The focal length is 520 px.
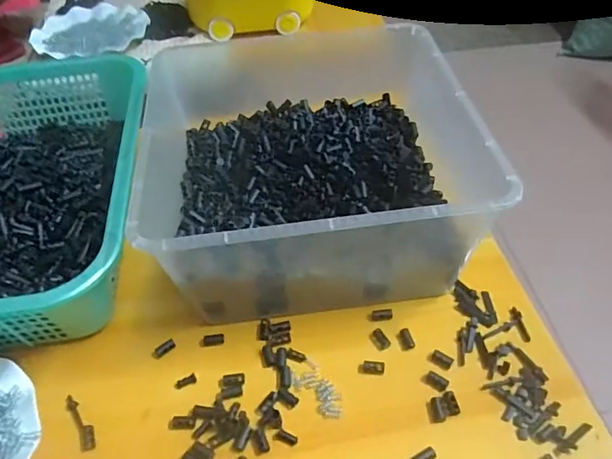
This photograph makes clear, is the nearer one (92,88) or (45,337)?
(45,337)

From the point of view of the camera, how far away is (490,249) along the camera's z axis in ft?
1.72

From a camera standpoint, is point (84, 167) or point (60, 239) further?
point (84, 167)

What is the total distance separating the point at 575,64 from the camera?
1.73m

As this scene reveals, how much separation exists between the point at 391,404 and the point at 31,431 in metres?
0.28

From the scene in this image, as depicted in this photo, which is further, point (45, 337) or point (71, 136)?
point (71, 136)

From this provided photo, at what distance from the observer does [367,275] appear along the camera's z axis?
1.629ft

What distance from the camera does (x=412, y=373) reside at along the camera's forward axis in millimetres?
445

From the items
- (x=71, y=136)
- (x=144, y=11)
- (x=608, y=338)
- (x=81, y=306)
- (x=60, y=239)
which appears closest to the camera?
(x=81, y=306)

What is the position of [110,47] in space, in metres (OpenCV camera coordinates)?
(-0.311, -0.289, 0.827)

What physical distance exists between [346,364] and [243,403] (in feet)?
0.31

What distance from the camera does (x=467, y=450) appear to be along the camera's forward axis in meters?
0.40

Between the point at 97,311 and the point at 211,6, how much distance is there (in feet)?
1.91

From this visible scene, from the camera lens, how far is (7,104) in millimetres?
673

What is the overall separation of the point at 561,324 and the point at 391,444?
3.476 feet

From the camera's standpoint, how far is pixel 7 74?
2.184 ft

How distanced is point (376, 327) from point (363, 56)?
501 mm

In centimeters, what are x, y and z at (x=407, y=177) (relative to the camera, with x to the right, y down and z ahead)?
(10.3, -5.3, 53.1)

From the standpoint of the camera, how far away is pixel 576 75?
1.73 meters

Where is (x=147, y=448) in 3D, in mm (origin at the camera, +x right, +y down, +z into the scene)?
(-126, 174, 415)

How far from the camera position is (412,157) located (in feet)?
1.80

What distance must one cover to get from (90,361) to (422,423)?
0.961 ft

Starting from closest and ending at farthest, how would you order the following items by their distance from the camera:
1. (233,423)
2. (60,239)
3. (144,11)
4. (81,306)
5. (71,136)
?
(233,423) → (81,306) → (60,239) → (71,136) → (144,11)
